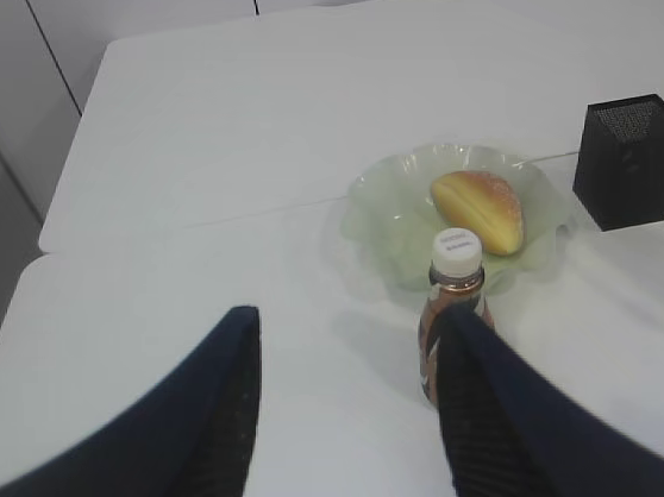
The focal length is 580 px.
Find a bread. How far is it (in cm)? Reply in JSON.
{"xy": [477, 202], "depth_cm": 56.7}
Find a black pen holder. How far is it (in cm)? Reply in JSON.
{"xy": [637, 143], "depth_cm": 52.3}
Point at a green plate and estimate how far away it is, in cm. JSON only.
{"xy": [393, 218], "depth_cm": 62.9}
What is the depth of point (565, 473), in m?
0.065
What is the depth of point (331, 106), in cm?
85.0
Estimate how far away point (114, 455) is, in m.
0.069
